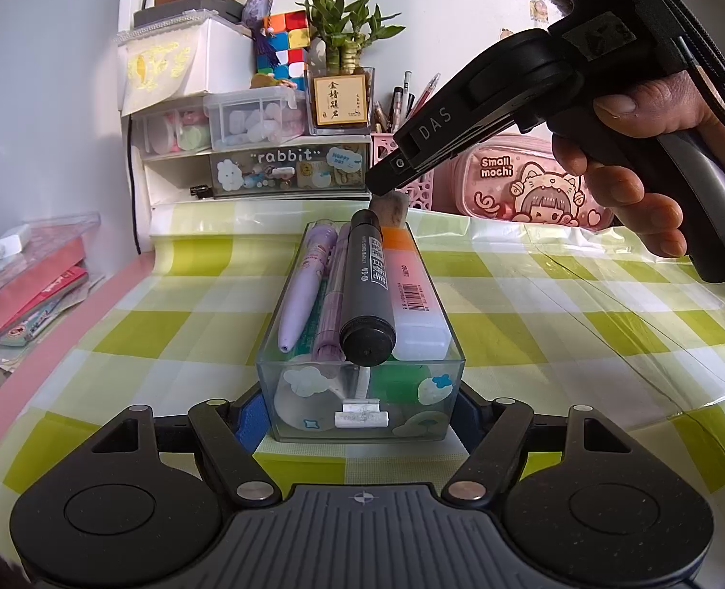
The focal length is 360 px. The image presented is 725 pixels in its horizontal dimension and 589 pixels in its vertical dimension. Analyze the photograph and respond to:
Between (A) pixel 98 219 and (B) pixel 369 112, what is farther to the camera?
(A) pixel 98 219

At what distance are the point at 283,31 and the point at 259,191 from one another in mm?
204

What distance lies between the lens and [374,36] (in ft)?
1.088

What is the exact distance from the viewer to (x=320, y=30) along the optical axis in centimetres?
30.7

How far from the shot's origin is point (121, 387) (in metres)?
0.157

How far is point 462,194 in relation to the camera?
14.94 inches

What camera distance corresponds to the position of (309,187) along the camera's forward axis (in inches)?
12.02

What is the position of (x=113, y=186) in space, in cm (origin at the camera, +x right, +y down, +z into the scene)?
(-35.9, -15.8, 40.8)

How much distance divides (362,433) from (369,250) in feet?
0.246

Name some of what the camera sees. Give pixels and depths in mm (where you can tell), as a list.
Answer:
- fat black marker (367,285): 123 mm
- purple pen (333,290)
- green checked cloth (124,333): 201 mm
- orange-and-white block (410,290): 145 mm
- clear box (412,406)
- lilac pen (303,285): 153 mm

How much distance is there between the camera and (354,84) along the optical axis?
0.333 m

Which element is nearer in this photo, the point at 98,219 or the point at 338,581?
the point at 338,581

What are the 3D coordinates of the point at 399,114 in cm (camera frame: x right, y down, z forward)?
(4.2, -20.8, 37.5)

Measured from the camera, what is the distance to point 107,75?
13.30 inches

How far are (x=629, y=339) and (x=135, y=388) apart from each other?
12.03 inches

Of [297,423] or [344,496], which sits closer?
[344,496]

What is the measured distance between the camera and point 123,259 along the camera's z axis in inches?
17.93

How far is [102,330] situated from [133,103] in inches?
7.30
